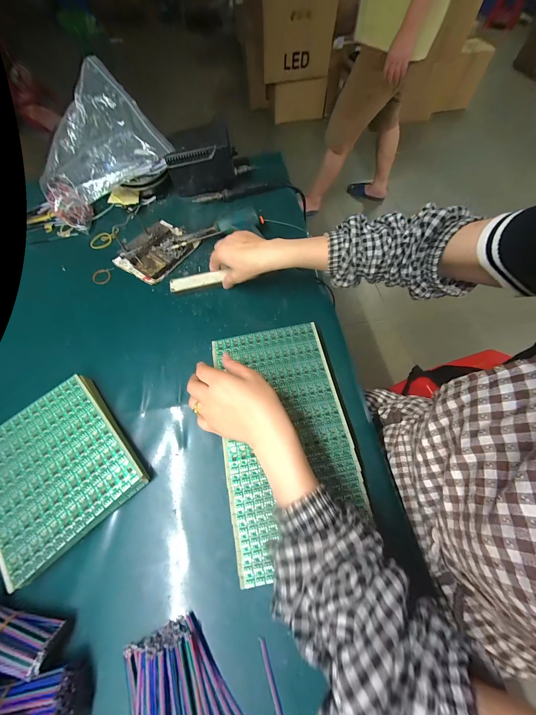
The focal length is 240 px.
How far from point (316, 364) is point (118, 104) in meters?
0.654

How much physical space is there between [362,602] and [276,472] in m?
0.109

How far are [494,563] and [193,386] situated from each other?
12.18 inches

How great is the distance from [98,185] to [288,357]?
0.538m

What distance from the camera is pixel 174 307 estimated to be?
456mm

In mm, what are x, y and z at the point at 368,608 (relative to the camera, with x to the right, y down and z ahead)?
(72, 181, 176)

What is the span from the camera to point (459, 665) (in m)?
0.153

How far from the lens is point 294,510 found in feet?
0.720

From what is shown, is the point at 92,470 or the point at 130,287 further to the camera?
the point at 130,287

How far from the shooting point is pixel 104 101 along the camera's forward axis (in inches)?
19.27

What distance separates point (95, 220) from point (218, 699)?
796mm

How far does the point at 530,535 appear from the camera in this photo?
6.19 inches

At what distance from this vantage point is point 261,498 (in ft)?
0.983

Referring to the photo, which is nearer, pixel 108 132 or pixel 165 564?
pixel 165 564

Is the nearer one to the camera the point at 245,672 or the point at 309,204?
the point at 245,672

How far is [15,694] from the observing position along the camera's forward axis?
0.222 meters

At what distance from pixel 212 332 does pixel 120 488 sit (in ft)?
0.841

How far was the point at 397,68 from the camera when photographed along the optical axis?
3.022 ft

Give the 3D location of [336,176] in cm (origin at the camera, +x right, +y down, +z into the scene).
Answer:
(40.2, -105.7, 142.7)

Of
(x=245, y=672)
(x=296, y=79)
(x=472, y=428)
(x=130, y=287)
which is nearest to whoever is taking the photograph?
(x=472, y=428)

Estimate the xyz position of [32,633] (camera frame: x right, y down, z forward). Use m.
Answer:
(-0.234, 0.274, 0.243)

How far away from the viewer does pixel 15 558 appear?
271 millimetres

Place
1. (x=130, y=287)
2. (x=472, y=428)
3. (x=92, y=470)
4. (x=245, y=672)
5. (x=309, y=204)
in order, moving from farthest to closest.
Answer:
(x=309, y=204) > (x=130, y=287) > (x=92, y=470) > (x=245, y=672) > (x=472, y=428)
